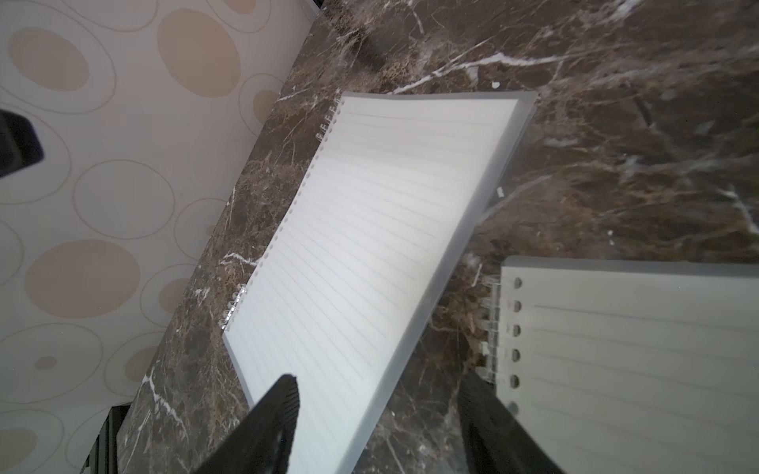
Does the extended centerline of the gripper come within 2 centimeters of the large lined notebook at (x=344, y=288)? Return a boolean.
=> false
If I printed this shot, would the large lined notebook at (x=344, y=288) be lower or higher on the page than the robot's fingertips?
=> higher
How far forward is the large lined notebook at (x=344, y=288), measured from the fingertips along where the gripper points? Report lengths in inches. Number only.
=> 4
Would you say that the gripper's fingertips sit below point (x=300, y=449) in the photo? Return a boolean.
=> false
